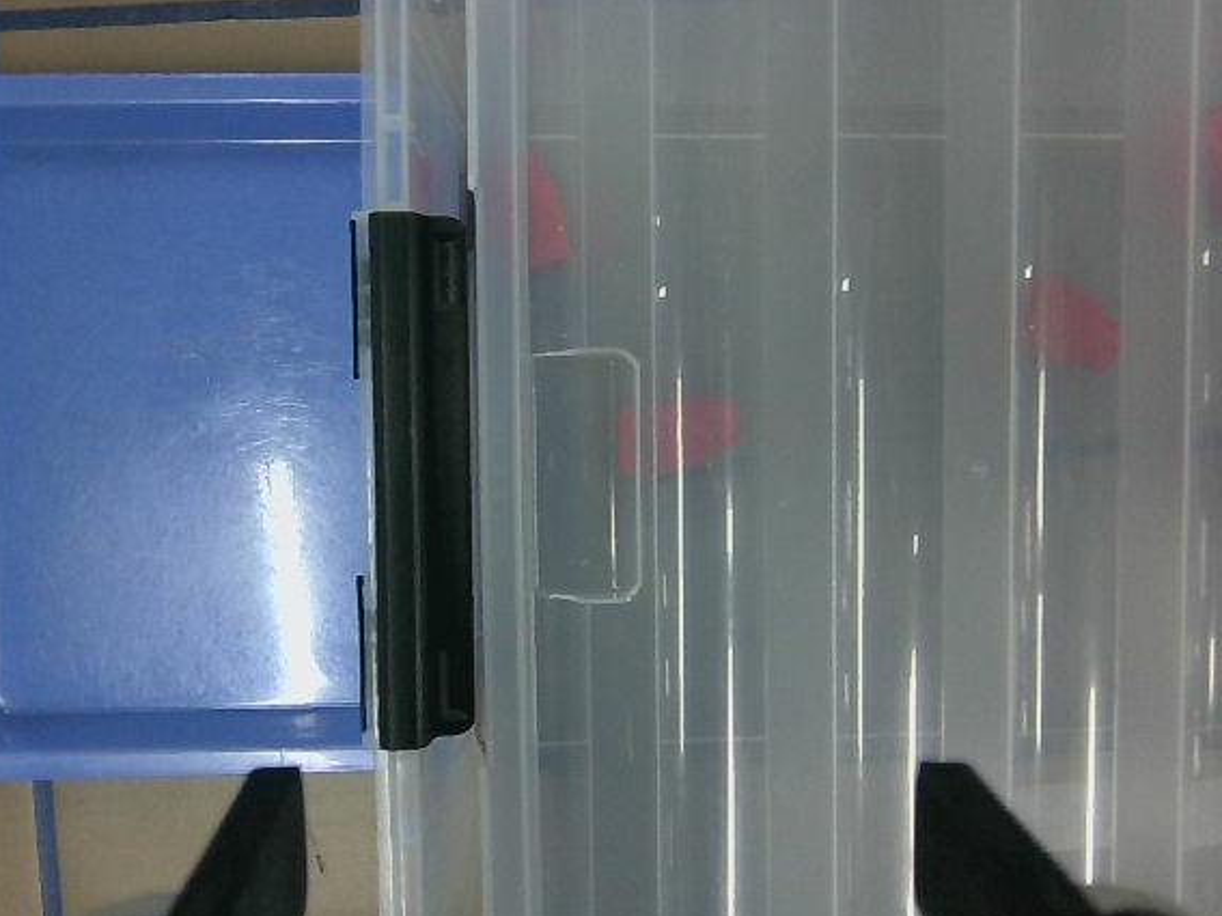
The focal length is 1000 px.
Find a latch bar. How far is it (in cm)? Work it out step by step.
Position in the image: (421, 477)
Edge pixels: (409, 211), (418, 748)
Size in the image = sqrt((418 - 409)^2 + (748 - 211)^2) = 537 px
True size ≈ 17.8 cm
Depth = focal length * true size / size in the image = 1000 * 17.8 / 537 = 33.1 cm
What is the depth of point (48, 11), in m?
0.49
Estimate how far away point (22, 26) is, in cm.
49.0
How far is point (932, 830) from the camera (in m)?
0.14
